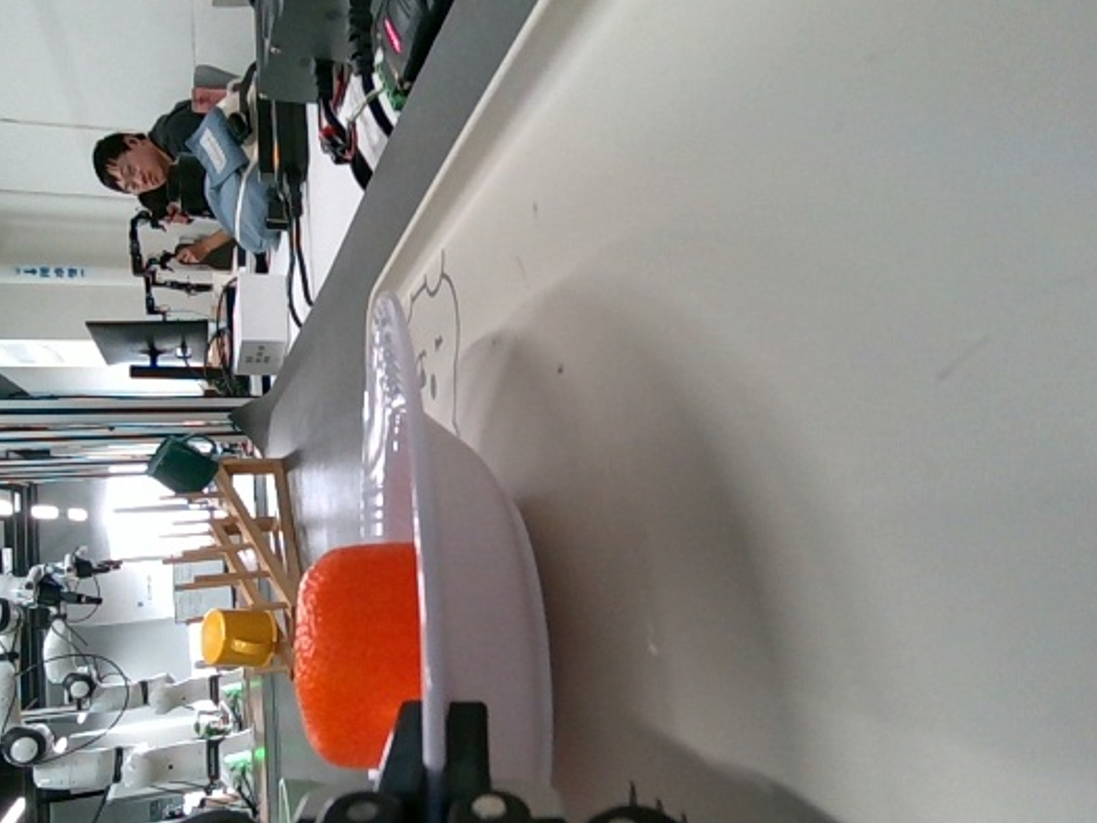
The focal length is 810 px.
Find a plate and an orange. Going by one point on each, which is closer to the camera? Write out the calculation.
Plate: at (483, 578), depth ~ 17.3 cm
Orange: at (361, 655), depth ~ 20.0 cm
Compare the depths: 17.3 < 20.0
Closer: plate
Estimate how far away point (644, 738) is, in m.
0.17
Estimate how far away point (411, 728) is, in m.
0.15
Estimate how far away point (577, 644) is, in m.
0.20
